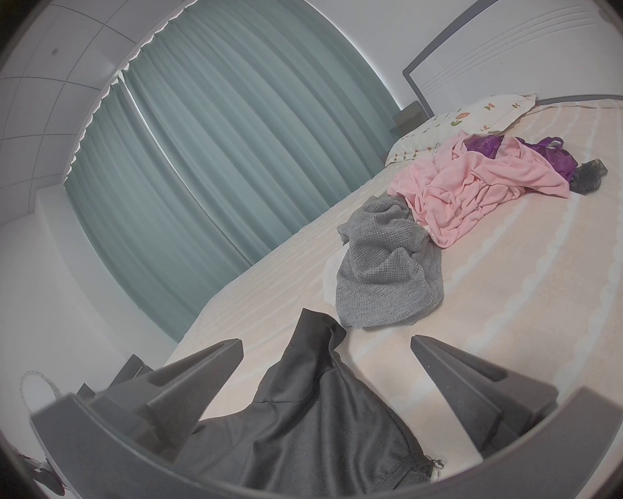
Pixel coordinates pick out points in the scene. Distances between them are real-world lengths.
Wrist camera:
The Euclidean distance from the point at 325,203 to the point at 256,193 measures 52.4 cm.
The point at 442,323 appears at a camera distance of 14.8 cm.
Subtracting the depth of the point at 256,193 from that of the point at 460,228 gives -110.9 cm.
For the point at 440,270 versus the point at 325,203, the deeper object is the point at 325,203.
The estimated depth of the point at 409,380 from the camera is 12.7 cm.
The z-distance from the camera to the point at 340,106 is 114.2 cm.
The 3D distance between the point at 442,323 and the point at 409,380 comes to 6.4 cm.
